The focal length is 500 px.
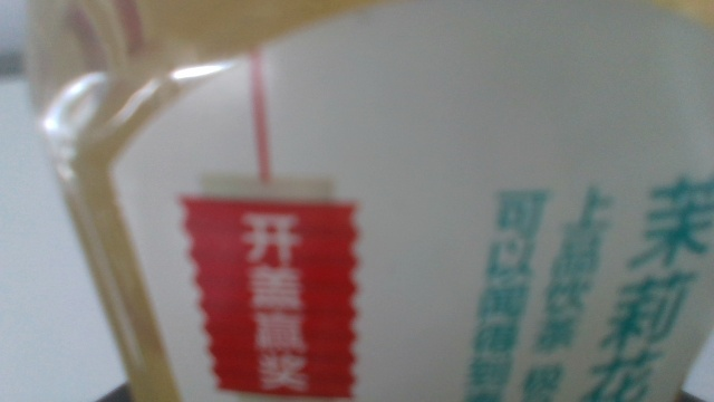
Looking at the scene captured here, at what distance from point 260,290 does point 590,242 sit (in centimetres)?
17.1

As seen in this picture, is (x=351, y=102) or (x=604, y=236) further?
(x=604, y=236)

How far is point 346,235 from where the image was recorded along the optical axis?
0.801 feet

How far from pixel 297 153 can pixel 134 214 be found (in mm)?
77

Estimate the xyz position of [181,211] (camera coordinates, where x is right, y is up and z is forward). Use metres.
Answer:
(-0.077, -0.004, 0.222)

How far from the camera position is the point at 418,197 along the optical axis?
0.250m

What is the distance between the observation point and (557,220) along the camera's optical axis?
27.0 centimetres

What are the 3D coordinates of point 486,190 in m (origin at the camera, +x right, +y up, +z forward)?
(0.069, 0.006, 0.269)

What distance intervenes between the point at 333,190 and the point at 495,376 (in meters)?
0.107

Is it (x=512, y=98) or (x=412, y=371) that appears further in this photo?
(x=512, y=98)

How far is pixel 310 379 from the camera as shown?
0.251 meters

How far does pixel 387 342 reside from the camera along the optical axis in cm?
23.0

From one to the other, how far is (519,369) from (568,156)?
0.212 meters

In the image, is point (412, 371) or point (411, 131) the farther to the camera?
point (411, 131)

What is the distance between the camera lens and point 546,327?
0.096 m

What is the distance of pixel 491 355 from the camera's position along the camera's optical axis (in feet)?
0.694

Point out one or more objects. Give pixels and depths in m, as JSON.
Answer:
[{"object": "yellow tea bottle", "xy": [424, 225], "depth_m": 0.254}]

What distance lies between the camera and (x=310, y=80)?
9.63 inches
